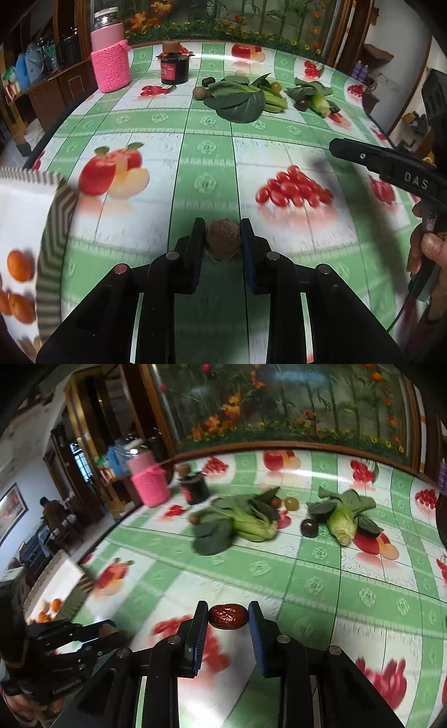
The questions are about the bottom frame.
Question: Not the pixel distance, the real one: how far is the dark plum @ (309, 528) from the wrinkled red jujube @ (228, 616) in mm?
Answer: around 176 mm

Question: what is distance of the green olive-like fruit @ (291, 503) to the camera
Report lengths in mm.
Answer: around 263 mm

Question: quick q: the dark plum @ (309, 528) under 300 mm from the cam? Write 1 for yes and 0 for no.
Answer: 1

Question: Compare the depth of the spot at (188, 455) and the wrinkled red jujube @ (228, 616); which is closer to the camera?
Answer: the wrinkled red jujube @ (228, 616)

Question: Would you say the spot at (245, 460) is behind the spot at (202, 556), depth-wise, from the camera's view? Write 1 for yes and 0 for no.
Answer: 1

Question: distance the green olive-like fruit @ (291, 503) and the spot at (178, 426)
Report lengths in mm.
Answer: around 1319 mm

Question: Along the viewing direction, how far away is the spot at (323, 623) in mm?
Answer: around 140 mm

